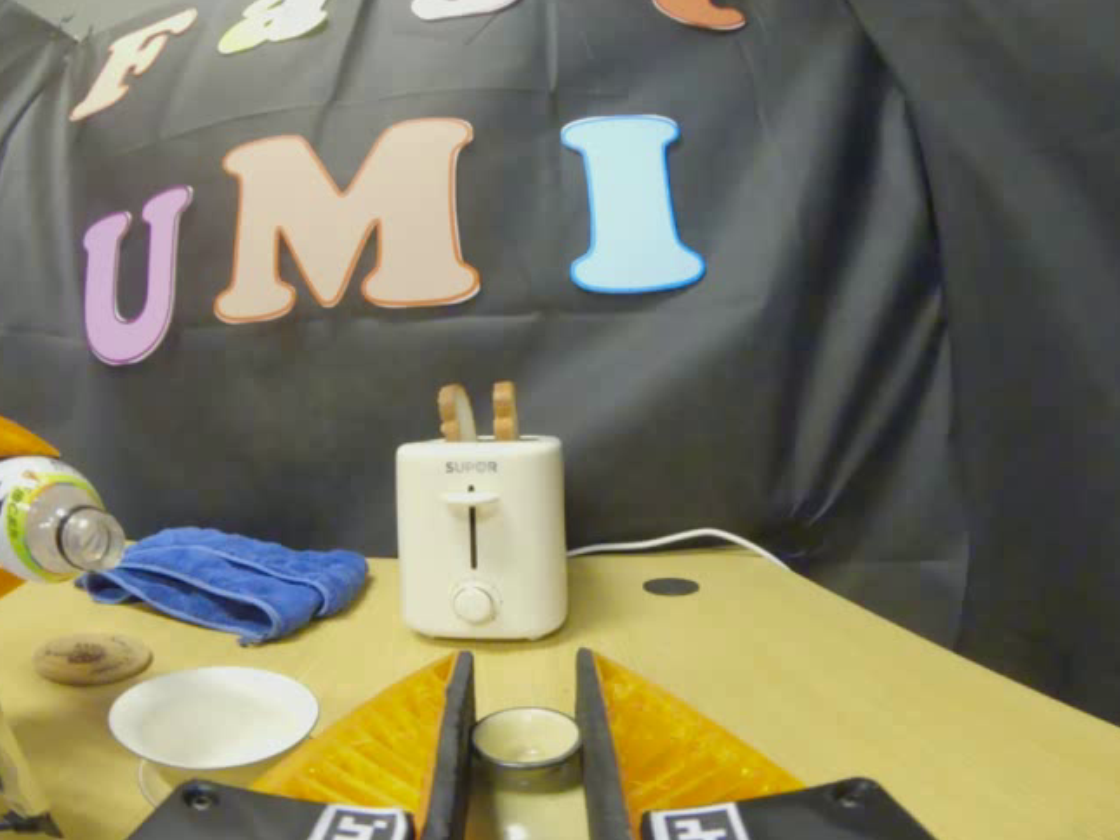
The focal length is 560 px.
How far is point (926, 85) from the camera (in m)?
0.56
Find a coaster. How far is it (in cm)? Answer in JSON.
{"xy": [92, 658], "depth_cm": 28.1}
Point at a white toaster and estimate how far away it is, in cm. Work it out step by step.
Pixel: (480, 533)
Edges: (399, 538), (563, 533)
Size in the image = √((563 − 399)² + (538 − 533)²) = 164 px
Actual size ≈ 13.3 cm
Depth = focal length × actual size / size in the image = 560 × 13.3 / 164 = 45.4 cm
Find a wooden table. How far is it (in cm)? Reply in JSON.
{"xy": [844, 681], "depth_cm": 29.6}
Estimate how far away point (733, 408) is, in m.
0.69
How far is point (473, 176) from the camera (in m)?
0.75
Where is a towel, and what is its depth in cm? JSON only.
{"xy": [228, 580], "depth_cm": 43.7}
